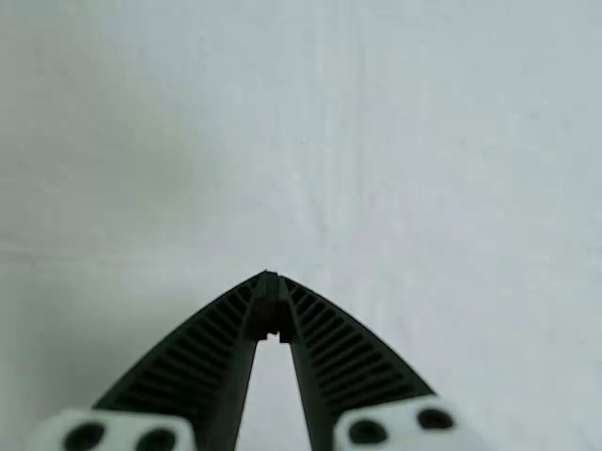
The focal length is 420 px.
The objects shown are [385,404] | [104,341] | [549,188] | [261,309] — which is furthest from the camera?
[104,341]

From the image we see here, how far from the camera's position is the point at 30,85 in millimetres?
191

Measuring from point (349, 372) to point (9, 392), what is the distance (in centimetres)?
21.5

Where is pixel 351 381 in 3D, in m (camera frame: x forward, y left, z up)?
(0.087, -0.010, -0.032)

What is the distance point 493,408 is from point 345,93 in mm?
153

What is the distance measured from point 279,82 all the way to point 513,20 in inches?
3.69

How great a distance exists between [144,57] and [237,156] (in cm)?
5.8

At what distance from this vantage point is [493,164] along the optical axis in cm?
17.4

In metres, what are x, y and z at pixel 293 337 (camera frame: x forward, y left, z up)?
(0.107, 0.002, -0.028)

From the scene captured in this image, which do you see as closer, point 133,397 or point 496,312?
point 133,397

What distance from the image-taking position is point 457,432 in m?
0.07

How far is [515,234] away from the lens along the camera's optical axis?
0.582 ft

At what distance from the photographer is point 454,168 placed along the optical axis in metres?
0.18

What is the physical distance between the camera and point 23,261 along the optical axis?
0.21 m

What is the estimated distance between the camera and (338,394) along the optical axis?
84mm

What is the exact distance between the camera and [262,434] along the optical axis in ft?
0.68

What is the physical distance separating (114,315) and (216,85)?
11.9 centimetres

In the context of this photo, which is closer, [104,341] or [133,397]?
[133,397]

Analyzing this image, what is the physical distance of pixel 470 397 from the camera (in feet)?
0.63

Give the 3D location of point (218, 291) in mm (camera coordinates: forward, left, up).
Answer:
(198, 38, -31)

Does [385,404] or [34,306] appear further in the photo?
[34,306]

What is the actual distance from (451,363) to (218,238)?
0.388ft

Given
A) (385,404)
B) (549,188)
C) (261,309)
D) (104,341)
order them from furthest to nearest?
(104,341), (549,188), (261,309), (385,404)
